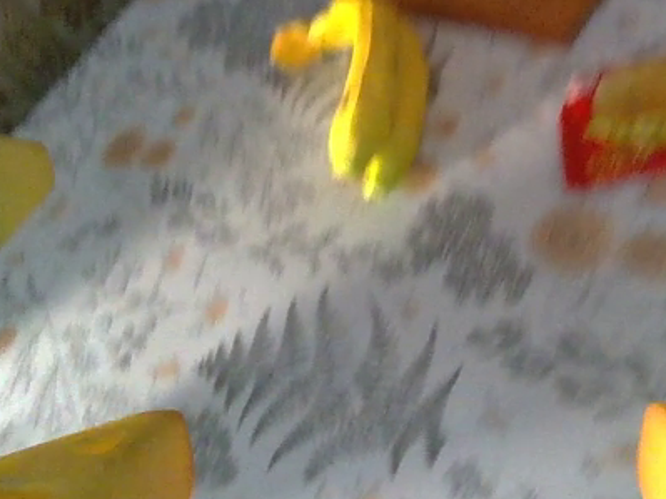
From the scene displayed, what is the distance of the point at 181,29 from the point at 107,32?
94 mm

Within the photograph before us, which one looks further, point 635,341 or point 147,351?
point 147,351

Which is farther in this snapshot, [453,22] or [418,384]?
[453,22]

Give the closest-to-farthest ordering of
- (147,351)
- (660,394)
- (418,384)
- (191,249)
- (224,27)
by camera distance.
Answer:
1. (660,394)
2. (418,384)
3. (147,351)
4. (191,249)
5. (224,27)

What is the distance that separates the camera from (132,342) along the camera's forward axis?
0.424 meters

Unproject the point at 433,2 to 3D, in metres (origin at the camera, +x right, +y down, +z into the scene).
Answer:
(0.071, -0.176, 0.447)

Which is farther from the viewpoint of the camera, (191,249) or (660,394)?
(191,249)

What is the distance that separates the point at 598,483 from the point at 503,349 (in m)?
0.074

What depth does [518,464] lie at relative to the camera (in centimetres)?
29.2

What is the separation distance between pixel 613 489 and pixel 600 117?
187mm

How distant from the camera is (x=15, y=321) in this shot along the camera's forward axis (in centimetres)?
47.8

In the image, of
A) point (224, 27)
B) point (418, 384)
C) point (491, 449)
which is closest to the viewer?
point (491, 449)

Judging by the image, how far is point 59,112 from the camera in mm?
599

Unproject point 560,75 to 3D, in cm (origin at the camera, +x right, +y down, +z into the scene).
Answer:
(14.2, -10.8, 38.9)

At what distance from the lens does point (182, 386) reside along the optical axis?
15.42 inches

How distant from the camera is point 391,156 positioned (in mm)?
381

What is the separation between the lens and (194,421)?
376mm

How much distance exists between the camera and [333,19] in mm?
442

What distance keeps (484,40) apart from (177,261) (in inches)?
10.00

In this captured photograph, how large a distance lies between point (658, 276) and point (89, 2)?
0.633 meters

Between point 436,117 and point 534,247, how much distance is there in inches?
4.67

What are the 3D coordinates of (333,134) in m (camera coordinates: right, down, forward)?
(0.000, -0.067, 0.374)

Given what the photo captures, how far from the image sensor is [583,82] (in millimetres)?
358
